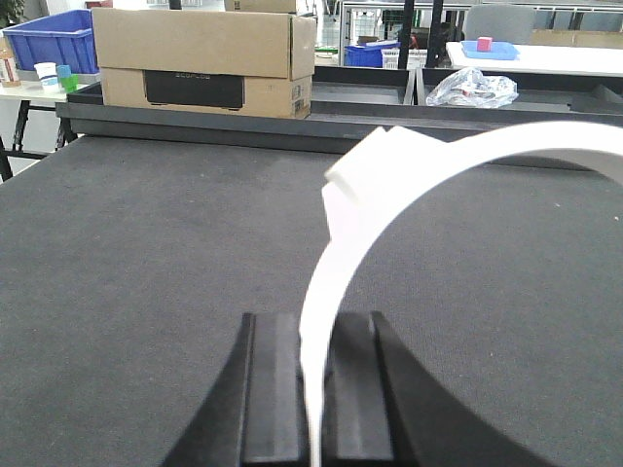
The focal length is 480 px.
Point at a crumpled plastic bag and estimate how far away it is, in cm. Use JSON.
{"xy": [472, 88], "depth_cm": 181.8}
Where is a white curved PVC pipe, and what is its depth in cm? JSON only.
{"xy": [409, 170], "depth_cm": 11.4}
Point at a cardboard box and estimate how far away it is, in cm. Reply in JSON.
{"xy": [205, 58], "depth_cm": 110.5}
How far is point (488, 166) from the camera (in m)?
1.056
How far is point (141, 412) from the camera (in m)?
0.492
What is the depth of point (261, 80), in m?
1.107
